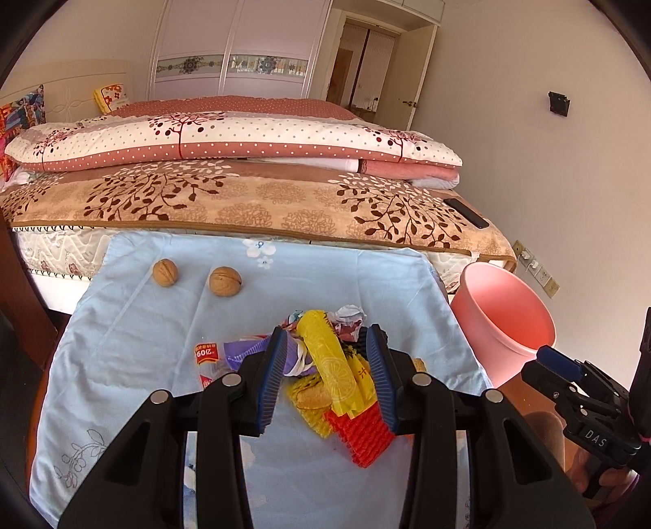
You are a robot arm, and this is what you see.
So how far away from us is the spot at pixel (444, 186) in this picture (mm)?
773
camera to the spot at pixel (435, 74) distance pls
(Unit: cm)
179.3
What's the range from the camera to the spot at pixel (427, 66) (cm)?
186.3
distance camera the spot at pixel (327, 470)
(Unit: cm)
15.7
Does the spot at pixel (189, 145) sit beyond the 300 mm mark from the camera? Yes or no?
Yes
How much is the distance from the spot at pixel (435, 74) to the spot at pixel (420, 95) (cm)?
31.9
